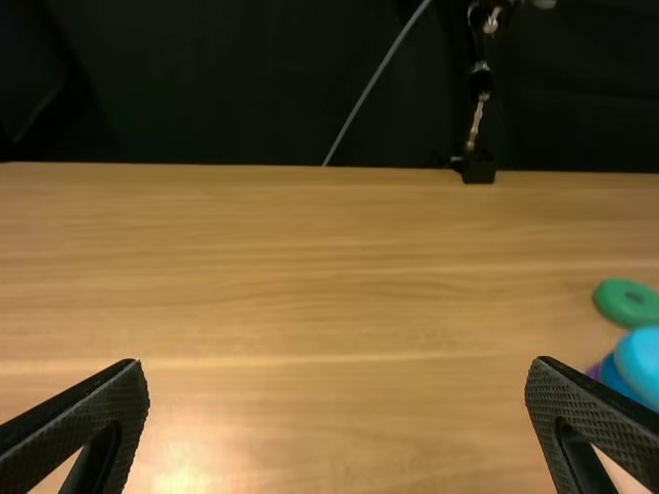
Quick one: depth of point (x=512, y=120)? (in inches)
Approximately 26.5 in
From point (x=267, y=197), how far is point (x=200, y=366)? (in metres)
Approximately 0.264 m
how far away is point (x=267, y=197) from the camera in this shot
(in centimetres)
Approximately 51.7 cm
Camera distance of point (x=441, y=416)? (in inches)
Approximately 11.1 in
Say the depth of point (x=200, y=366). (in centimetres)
Approximately 30.3 cm
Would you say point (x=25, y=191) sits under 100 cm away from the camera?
Yes
